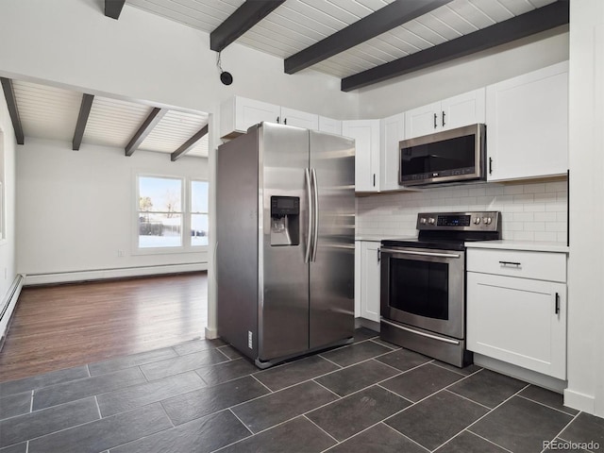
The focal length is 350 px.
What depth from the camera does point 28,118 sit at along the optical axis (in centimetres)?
502

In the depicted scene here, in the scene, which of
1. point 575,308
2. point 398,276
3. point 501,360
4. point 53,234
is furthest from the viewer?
point 53,234

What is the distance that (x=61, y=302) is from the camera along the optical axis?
4.84 m

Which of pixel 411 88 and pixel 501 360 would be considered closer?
pixel 501 360

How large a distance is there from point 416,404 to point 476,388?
1.62 feet

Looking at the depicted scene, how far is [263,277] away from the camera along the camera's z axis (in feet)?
8.30

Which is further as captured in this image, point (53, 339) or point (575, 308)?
point (53, 339)

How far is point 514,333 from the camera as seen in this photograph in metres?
2.32

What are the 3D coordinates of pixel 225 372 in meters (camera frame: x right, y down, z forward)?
(-0.55, 1.04, 2.49)

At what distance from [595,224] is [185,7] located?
3.16 m

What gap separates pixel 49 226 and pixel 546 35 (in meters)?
7.42

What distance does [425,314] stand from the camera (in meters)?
2.79

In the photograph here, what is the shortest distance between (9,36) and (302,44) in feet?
7.38

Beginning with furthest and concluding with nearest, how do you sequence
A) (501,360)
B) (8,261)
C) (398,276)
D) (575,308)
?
(8,261) → (398,276) → (501,360) → (575,308)

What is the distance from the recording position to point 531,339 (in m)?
2.23

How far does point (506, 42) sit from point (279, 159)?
2.12m

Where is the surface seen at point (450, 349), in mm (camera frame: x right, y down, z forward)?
(1113, 922, 2619)

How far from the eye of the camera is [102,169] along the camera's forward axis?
6.68 meters

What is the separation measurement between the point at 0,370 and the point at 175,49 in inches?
111

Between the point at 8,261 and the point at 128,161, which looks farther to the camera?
the point at 128,161

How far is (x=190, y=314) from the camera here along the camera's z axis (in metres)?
4.18

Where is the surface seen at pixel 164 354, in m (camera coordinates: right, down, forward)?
(-1.12, 1.04, 2.86)

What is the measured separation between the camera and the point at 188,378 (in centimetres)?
239
